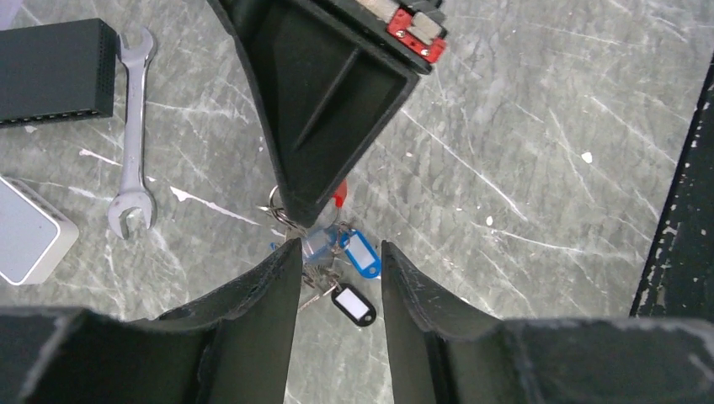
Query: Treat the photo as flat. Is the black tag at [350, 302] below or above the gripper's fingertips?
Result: Below
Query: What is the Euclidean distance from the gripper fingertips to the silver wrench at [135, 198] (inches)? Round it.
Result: 12 in
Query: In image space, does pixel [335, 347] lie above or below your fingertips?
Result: Below
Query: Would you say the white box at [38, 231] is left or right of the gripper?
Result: Left
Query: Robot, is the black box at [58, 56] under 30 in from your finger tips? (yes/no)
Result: Yes
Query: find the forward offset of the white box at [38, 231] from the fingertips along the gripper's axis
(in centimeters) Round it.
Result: 11 cm
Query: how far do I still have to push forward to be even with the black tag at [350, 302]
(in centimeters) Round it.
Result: 5 cm
